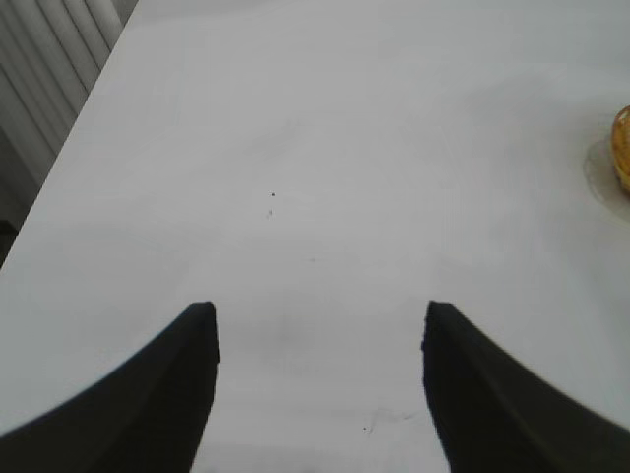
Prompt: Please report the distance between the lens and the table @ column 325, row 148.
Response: 19 in

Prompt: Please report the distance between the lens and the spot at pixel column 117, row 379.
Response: 3 in

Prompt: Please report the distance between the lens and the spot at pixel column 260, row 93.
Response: 22 in

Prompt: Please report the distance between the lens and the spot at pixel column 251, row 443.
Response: 13 in

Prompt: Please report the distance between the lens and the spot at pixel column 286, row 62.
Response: 23 in

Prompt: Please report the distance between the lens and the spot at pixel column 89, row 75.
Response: 28 in

